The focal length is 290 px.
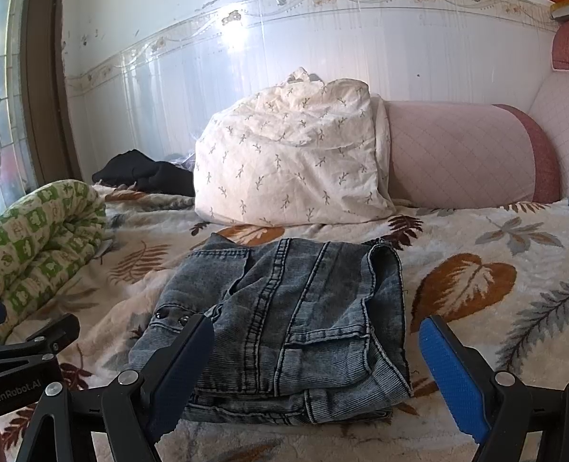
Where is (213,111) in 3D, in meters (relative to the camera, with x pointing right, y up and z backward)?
(-0.241, 0.395, -0.893)

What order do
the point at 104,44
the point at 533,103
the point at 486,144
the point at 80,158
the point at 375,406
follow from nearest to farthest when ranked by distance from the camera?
the point at 375,406
the point at 486,144
the point at 533,103
the point at 104,44
the point at 80,158

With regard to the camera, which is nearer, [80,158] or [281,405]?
[281,405]

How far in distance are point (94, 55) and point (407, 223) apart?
136.7 centimetres

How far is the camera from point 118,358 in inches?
10.22

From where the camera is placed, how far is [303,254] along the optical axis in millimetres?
285

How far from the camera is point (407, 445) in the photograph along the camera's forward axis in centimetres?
15.0

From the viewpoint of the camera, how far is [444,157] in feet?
1.658

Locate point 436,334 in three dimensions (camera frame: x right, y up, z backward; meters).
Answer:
(0.056, -0.039, -0.094)

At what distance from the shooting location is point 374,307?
0.776ft

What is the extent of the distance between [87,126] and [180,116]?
0.557 m

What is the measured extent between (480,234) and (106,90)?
135.1cm

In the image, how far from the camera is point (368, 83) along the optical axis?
73.8 centimetres

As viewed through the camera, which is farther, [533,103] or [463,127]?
[533,103]

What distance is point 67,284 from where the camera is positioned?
40.7 centimetres

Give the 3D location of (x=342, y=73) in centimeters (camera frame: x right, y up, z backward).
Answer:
(15.8, 45.8, -74.4)

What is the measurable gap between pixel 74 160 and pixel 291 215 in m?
1.117

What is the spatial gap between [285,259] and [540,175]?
591 mm

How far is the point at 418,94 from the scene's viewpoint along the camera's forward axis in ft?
2.330

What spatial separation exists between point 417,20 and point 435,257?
0.710m

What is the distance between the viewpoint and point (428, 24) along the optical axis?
603mm

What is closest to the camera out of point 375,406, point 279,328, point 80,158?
point 375,406
